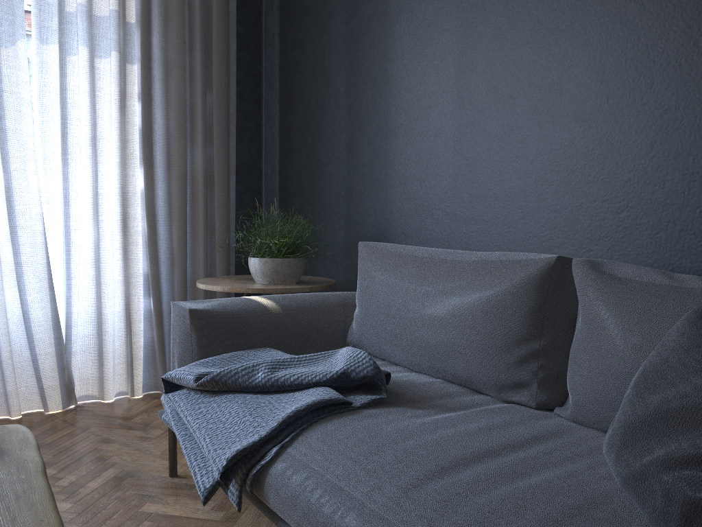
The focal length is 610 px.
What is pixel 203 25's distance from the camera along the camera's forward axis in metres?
2.99

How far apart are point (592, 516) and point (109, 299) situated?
8.02 feet

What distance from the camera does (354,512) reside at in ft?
3.59

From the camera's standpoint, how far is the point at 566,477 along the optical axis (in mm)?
1080

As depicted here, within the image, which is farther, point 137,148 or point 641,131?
point 137,148

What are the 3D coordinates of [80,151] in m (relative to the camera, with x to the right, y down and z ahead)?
(-1.22, -0.55, 2.74)

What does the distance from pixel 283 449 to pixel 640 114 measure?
1.24 meters

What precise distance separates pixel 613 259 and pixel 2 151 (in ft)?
7.85

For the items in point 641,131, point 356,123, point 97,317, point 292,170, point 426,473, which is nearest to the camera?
point 426,473

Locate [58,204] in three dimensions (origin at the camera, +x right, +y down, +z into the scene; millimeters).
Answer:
(-1314, -307, 2732)

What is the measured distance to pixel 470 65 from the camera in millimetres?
2092

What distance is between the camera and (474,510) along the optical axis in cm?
99

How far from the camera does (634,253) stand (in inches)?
63.7

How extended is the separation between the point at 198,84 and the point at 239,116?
40 cm

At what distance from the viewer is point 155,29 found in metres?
2.90

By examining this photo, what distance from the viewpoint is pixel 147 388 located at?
303 cm

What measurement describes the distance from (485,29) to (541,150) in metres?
0.49

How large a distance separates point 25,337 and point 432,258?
1908 millimetres

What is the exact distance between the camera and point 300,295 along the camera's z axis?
2.20 metres

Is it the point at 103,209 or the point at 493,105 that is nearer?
the point at 493,105

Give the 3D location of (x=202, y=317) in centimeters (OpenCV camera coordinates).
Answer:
(-47, 14, 193)

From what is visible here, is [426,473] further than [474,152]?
No

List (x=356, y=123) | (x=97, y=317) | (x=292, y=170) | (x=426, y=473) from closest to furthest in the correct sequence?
(x=426, y=473) < (x=356, y=123) < (x=97, y=317) < (x=292, y=170)
